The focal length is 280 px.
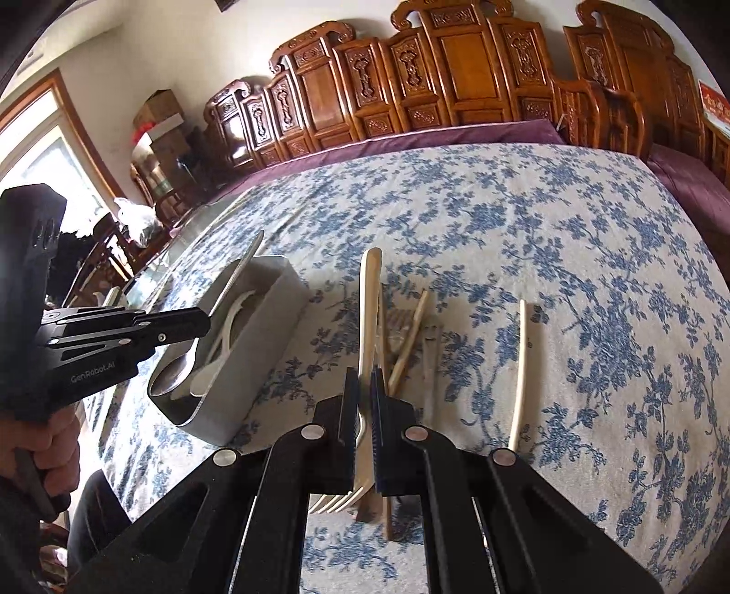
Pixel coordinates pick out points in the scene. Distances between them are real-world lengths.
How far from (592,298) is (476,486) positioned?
224 millimetres

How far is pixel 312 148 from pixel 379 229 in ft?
3.98

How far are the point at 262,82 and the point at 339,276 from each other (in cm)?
160.3

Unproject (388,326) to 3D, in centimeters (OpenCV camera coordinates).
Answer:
(2.2, 1.6, 25.4)

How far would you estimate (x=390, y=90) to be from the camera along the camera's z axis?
94.2cm

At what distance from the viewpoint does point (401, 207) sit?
38.3 centimetres

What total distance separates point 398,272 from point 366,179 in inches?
11.34

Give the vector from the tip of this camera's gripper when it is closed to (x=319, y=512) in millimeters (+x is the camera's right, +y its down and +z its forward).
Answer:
(-31, 103, 25)

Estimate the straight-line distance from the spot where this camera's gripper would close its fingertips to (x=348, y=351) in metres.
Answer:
0.12

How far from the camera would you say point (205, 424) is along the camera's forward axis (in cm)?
19.7

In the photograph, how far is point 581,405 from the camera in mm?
145

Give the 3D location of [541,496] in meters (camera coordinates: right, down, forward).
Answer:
(0.045, 0.047, 0.048)

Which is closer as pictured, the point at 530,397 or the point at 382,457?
the point at 382,457

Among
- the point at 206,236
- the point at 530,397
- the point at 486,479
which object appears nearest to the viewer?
the point at 486,479

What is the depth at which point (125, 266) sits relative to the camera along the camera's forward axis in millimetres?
1205

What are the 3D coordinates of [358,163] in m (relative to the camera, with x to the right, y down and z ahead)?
(-0.010, -0.329, 0.579)

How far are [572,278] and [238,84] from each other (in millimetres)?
1858

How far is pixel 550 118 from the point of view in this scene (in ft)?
2.36

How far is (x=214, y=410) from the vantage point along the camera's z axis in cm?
20.5

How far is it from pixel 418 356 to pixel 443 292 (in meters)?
0.07

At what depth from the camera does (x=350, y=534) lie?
145 mm

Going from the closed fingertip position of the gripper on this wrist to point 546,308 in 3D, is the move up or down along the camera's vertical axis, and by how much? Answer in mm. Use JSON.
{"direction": "up", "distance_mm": 36}

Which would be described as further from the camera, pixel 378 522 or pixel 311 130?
pixel 311 130

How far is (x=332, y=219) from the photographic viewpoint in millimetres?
429

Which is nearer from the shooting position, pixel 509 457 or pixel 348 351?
pixel 509 457

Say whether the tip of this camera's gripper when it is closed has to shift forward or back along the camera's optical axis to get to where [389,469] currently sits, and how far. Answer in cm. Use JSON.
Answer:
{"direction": "back", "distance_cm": 6.0}

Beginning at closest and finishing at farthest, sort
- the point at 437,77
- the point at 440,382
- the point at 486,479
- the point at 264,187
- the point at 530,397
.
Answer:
1. the point at 486,479
2. the point at 530,397
3. the point at 440,382
4. the point at 264,187
5. the point at 437,77
